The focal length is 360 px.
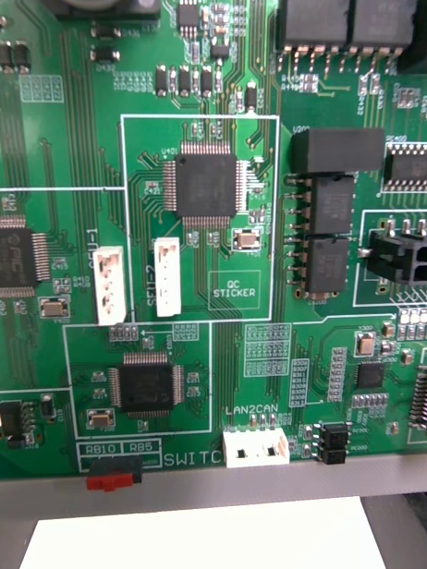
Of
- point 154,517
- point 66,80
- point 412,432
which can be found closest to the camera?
point 66,80

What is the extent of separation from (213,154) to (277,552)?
0.299m

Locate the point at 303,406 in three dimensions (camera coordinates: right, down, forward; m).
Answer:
(0.018, 0.025, 0.073)

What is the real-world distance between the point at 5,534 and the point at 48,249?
61 mm

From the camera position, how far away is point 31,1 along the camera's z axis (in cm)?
5.1

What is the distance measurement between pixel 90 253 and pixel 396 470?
79mm

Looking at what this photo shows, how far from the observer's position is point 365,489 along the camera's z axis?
8.1 centimetres

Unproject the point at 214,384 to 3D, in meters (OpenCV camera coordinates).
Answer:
(0.000, 0.019, 0.070)

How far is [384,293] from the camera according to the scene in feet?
0.225

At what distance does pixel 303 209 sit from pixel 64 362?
0.165 feet

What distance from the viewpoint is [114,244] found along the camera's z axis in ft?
0.200

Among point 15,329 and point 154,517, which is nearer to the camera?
point 15,329

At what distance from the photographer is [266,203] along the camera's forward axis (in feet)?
0.203

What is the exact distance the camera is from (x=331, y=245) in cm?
6.0

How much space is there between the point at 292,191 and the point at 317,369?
0.035 m

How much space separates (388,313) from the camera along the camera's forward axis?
0.228 feet

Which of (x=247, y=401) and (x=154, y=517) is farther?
(x=154, y=517)

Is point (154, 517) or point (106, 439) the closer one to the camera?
point (106, 439)

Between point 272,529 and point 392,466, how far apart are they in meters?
0.221

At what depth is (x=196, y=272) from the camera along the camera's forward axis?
0.064m

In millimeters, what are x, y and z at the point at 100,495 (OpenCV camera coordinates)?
(-23, 44, 74)

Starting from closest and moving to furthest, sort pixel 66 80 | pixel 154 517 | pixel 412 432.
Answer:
pixel 66 80 < pixel 412 432 < pixel 154 517

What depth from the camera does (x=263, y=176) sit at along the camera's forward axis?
0.061 m
